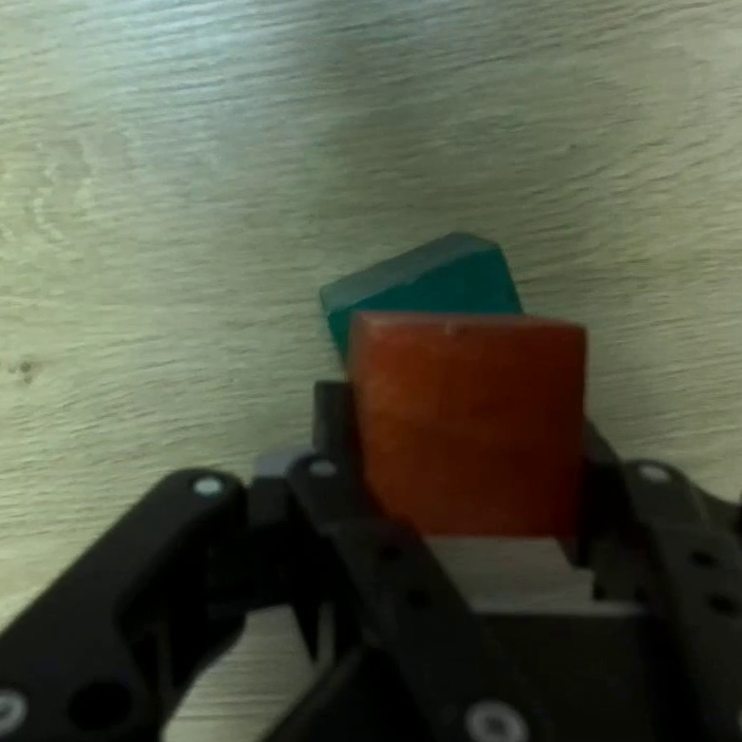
Planning a pinch grasp: is the orange block narrower than the 2 cm finger gap?
=> No
